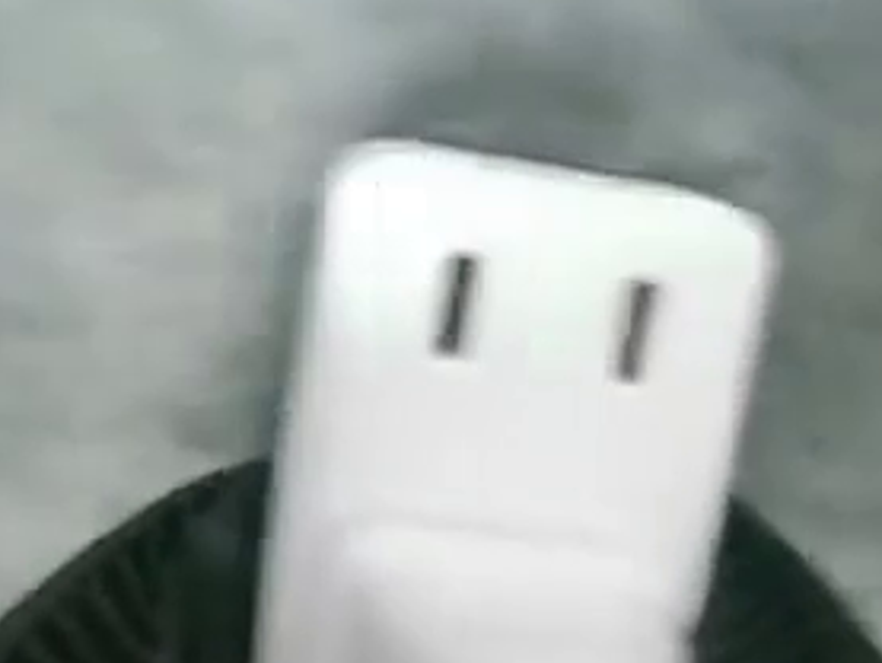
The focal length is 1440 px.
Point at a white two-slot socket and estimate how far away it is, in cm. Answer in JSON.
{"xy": [530, 339], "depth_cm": 10.1}
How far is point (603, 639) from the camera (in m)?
0.098
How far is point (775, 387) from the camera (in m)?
0.117
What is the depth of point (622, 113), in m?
0.111
